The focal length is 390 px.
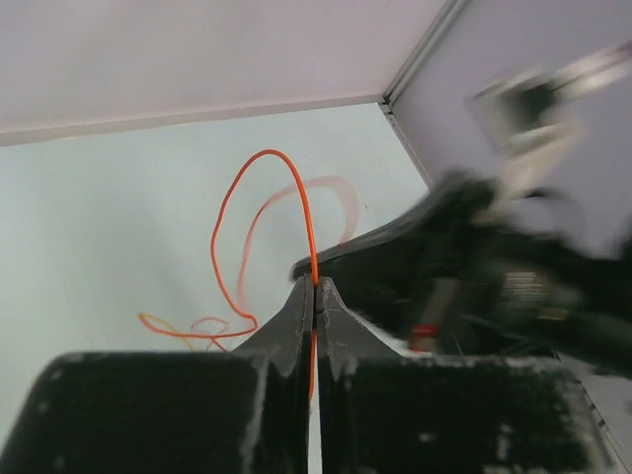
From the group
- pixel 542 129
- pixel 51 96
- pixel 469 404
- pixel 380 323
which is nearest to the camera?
pixel 469 404

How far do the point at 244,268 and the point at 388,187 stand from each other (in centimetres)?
34.9

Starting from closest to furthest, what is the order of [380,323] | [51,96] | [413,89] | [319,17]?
[380,323] < [51,96] < [319,17] < [413,89]

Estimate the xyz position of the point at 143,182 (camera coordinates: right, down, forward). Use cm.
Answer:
(-27.2, -9.0, 59.5)

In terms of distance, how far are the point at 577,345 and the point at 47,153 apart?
26.35 inches

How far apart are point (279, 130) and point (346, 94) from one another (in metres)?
0.217

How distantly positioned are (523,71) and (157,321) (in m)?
0.724

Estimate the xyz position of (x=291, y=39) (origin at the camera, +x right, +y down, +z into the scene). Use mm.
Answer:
(-46, -338, 645)

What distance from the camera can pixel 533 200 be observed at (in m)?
0.717

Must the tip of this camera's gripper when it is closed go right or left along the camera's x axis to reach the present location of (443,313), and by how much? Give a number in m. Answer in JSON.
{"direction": "right", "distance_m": 0.073}

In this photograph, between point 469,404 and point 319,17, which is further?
point 319,17

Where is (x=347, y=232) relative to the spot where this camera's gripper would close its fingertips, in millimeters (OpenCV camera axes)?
(51, -31, 544)

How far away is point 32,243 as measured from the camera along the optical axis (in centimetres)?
50.3

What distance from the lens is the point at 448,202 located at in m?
0.212

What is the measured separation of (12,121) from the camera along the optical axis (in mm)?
547

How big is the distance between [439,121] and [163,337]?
0.700 m

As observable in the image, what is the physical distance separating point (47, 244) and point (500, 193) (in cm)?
55.0

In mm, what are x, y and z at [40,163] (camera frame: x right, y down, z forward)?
(-402, -111, 551)

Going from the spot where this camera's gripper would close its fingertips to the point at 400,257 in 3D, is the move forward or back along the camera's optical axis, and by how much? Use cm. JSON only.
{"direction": "forward", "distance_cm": 7.9}

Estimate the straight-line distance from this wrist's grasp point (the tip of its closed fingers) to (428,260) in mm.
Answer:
95

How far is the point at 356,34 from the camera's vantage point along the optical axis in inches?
27.66

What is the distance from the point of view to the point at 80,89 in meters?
0.549

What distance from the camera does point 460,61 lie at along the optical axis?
0.769m

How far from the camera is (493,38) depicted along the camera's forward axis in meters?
0.702

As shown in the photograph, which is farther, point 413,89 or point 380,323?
point 413,89

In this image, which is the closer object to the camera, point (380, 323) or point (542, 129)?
point (542, 129)

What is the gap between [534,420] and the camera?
0.101ft
